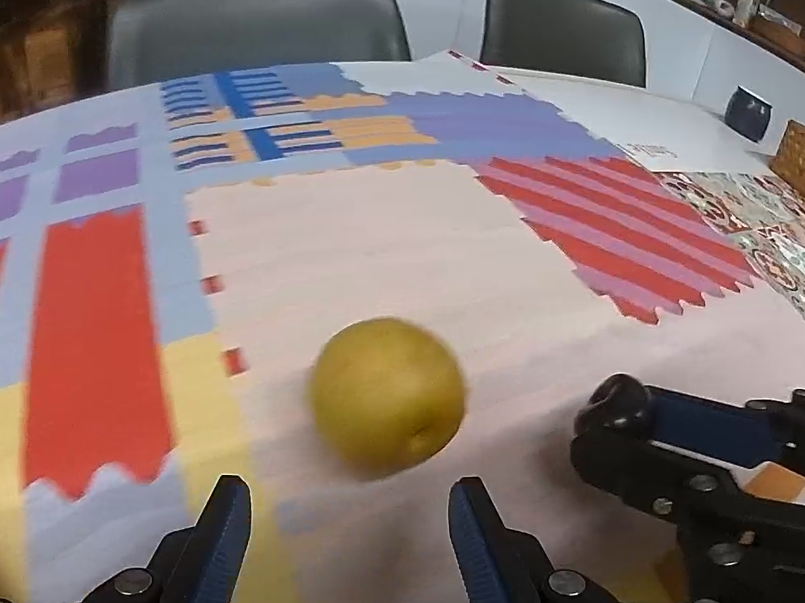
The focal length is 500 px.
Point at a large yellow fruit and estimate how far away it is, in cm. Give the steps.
Position in the image: (388, 394)
Edges: (314, 417), (459, 369)
Apparent span = √((459 − 314)² + (417 − 369)²) = 153 px
Physical span ≈ 4.4 cm
Depth = focal length × physical span / apparent span = 500 × 4.4 / 153 = 14.4 cm
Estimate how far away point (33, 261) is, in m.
0.22
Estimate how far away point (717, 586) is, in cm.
7.3
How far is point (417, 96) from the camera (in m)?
0.42
